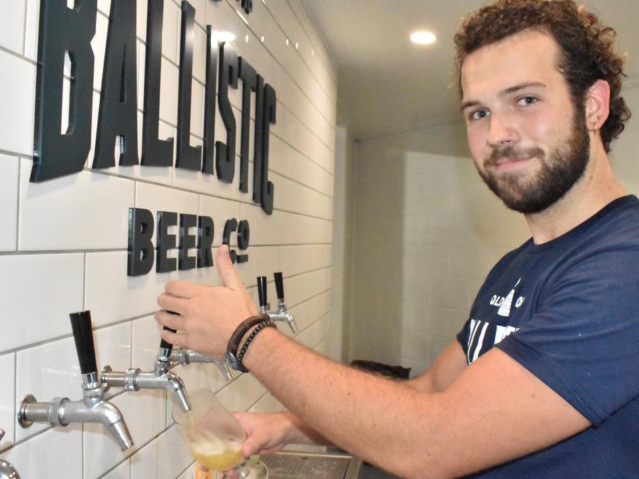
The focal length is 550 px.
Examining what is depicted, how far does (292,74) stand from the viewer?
221 centimetres

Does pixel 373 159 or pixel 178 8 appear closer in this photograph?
pixel 178 8

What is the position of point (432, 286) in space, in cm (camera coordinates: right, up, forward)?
(102, -42, 499)

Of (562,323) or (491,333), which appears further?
(491,333)

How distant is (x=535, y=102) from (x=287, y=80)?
1214 mm

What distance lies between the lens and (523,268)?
1.18 m

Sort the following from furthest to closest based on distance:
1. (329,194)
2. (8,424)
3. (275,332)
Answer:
1. (329,194)
2. (275,332)
3. (8,424)

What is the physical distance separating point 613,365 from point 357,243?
4695 mm

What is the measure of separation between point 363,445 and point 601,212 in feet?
2.05

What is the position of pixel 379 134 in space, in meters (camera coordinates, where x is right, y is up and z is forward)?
(0.58, 1.02, 5.37)

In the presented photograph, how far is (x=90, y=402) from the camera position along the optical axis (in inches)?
28.8

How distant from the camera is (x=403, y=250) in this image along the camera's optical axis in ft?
17.0

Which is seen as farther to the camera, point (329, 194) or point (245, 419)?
point (329, 194)

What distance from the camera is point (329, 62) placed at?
119 inches

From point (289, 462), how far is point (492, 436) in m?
1.02

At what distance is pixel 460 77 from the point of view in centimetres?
132

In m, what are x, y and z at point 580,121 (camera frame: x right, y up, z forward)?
(0.53, 0.24, 1.12)

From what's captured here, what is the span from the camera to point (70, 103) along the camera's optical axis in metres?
0.86

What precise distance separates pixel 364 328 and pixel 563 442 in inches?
180

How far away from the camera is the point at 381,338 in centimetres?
533

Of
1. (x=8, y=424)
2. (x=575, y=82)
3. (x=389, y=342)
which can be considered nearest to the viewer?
(x=8, y=424)

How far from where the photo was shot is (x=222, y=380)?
1.51 m

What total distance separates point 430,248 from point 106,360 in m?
4.27
